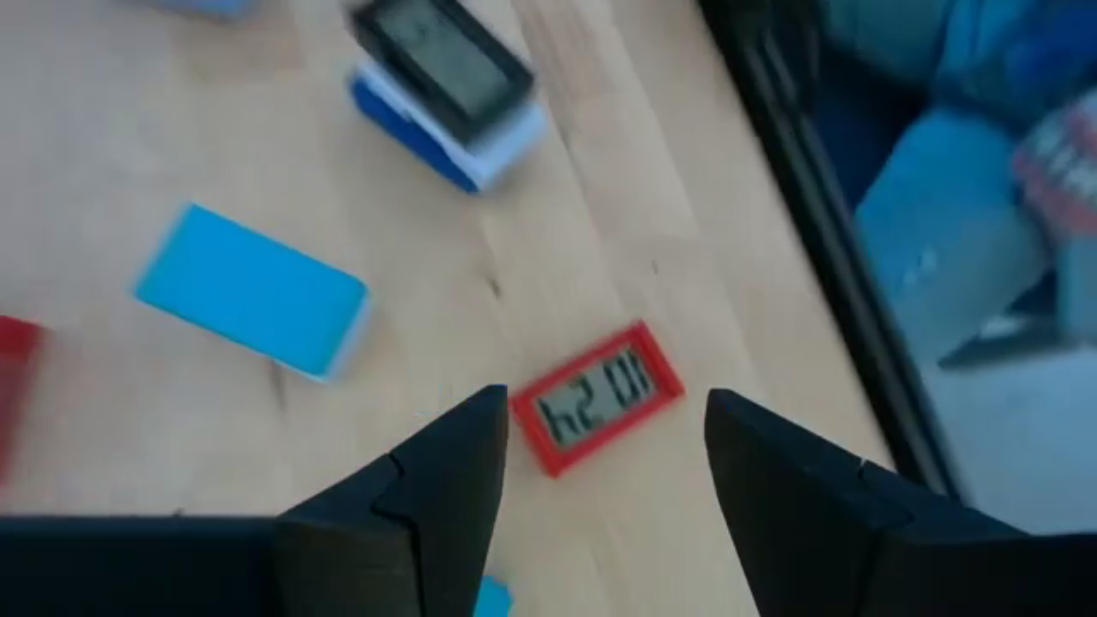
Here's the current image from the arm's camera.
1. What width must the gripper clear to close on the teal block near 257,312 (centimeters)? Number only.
3
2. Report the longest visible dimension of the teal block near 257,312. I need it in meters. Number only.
0.07
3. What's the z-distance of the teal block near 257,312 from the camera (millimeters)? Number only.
178
